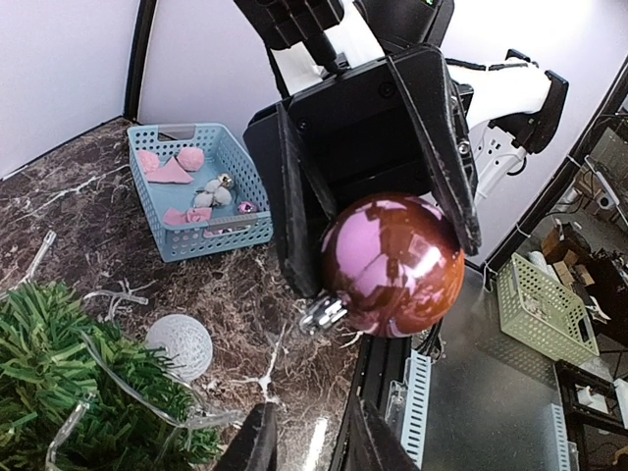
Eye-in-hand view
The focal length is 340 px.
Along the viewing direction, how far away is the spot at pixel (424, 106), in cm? 10.1 centimeters or so.
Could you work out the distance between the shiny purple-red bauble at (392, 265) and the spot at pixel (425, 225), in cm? I get 1.5 centimeters.
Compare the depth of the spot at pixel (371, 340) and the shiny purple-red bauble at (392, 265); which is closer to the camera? That would be the shiny purple-red bauble at (392, 265).
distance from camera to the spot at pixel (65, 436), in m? The depth is 0.084 meters.
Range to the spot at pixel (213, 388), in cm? Depth: 36.4 centimeters.
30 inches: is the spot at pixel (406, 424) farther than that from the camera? no
